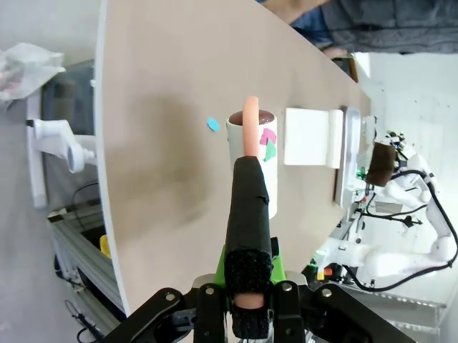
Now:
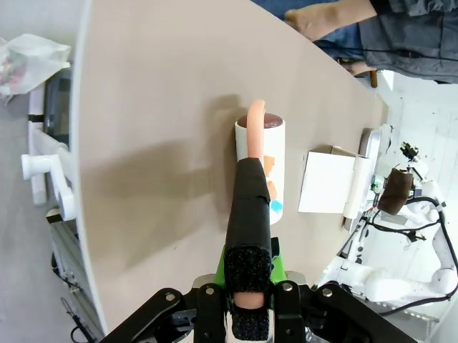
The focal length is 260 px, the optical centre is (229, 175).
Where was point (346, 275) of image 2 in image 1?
[345, 255]
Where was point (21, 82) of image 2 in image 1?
[20, 87]
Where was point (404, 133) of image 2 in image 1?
[389, 123]
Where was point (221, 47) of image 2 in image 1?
[201, 10]
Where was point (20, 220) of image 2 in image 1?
[21, 223]
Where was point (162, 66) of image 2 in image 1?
[161, 17]
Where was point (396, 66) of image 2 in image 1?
[361, 42]
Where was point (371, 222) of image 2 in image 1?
[366, 213]
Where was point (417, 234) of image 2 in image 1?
[413, 219]
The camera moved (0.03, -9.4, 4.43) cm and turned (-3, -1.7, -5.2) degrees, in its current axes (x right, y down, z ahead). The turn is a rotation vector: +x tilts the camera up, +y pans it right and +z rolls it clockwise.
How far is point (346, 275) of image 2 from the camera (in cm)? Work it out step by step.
Same point in image 1: (345, 255)
Lens distortion: too large to triangulate
Depth ~ 101.5 cm
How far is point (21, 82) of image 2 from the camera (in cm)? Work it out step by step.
Same point in image 1: (20, 87)
Lens distortion: too large to triangulate
Depth ~ 57.2 cm
